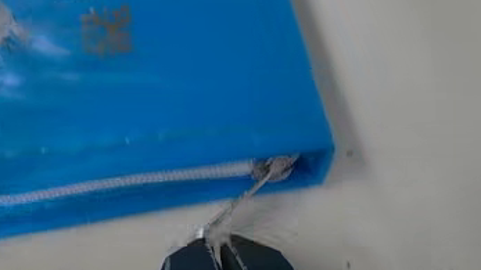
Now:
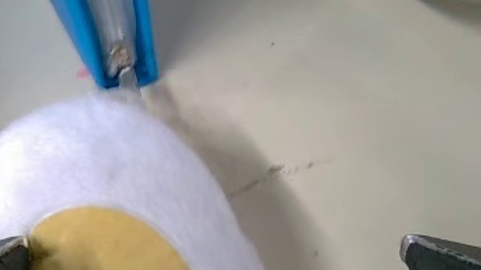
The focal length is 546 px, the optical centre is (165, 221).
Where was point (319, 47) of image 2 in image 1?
[396, 13]
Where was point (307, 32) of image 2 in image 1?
out of view
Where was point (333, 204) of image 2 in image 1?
[385, 232]
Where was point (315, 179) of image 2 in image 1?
[366, 192]
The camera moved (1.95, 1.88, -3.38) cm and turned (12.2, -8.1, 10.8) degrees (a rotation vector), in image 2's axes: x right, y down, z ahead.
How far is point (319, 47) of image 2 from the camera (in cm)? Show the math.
Match in image 1: (396, 13)
Lens distortion: small
With the camera's turn undone = (396, 13) rotated by (-12.2, 8.1, -10.8) degrees = (440, 82)
Shift in x = 440 - 319 = 121 px
Pixels from centre = 440 - 165 = 275 px
Depth = (focal length * move right - pixels from centre * move ahead) / shift = (546 * 1.95 - 275 * (-3.38)) / 121 = (1064.7 - (-929.5)) / 121 = 1994.2 / 121 = 16.5 cm
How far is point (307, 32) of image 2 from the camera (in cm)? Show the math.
Match in image 1: out of view, so can't triangulate
Depth by eye ≈ 16.9 cm
